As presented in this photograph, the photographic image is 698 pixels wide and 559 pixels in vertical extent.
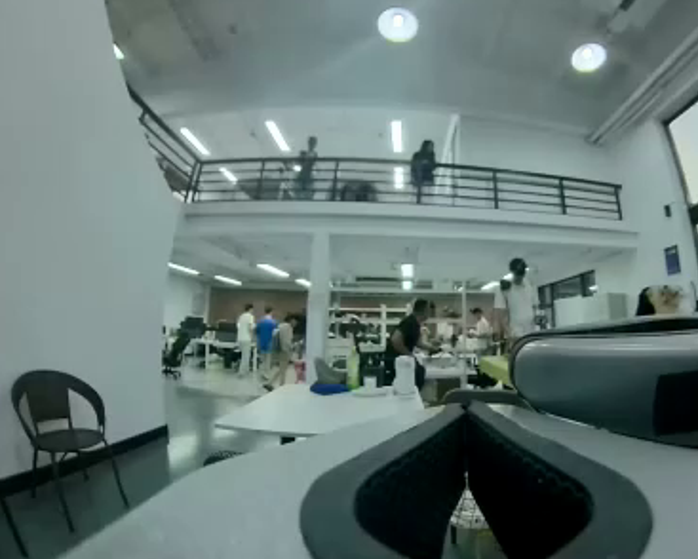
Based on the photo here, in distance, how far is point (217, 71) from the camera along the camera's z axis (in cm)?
524.9

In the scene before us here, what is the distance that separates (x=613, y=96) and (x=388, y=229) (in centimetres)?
524.9

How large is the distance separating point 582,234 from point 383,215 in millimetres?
3411

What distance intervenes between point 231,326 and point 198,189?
12.202 feet

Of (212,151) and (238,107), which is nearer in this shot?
(238,107)

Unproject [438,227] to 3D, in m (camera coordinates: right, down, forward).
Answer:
(1.299, -0.789, 4.117)

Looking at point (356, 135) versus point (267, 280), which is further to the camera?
point (267, 280)

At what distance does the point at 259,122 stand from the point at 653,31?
26.294 feet

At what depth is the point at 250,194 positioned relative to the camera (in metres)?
5.212

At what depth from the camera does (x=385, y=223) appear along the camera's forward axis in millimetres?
4276

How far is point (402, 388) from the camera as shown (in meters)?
1.309

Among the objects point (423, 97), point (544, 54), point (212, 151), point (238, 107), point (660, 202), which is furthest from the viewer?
point (212, 151)

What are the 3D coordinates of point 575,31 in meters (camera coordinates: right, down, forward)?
(3.225, -4.125, 2.698)

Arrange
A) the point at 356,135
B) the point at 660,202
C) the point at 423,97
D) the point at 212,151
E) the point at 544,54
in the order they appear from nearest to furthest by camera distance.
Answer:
1. the point at 660,202
2. the point at 544,54
3. the point at 423,97
4. the point at 356,135
5. the point at 212,151

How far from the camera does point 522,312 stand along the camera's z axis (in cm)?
317.2

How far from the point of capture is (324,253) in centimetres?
436.1

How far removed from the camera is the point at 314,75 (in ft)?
16.129

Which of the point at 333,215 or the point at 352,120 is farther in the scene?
the point at 352,120

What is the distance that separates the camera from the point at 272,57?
191.50 inches

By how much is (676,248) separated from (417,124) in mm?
5664

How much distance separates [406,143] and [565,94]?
3719 mm

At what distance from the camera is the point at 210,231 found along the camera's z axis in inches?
194.36

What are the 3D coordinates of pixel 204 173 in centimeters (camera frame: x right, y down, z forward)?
(-289.5, -195.9, 559.6)
